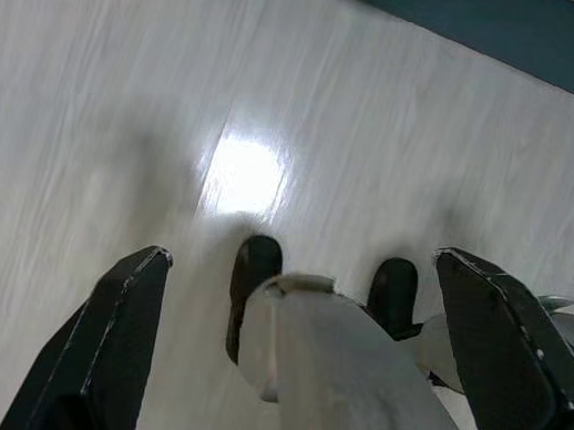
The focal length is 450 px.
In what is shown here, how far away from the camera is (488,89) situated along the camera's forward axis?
0.660 metres

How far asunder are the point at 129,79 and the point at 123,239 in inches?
8.30

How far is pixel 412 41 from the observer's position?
2.054ft

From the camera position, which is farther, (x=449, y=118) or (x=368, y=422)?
(x=449, y=118)

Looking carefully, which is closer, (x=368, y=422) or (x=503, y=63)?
(x=368, y=422)

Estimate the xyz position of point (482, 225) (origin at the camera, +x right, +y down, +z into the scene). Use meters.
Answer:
(0.292, 0.016, 0.682)

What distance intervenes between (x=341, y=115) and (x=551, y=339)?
0.579 metres

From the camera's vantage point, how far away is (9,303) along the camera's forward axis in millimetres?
578

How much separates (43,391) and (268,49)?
0.597 meters

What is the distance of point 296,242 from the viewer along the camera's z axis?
639mm

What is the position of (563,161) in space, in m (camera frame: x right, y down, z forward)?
(0.411, -0.080, 0.680)

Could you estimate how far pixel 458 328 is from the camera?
0.104 meters

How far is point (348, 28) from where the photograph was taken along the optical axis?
2.039ft

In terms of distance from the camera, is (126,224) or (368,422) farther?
(126,224)

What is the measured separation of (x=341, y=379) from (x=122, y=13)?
56.2cm

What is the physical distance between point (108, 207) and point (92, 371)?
565mm

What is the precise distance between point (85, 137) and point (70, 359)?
57.4cm

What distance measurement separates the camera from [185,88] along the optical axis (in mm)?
597

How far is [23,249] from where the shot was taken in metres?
0.580

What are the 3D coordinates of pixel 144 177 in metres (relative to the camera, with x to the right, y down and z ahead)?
(-0.190, -0.050, 0.598)

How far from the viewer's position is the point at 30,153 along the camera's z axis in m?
0.572
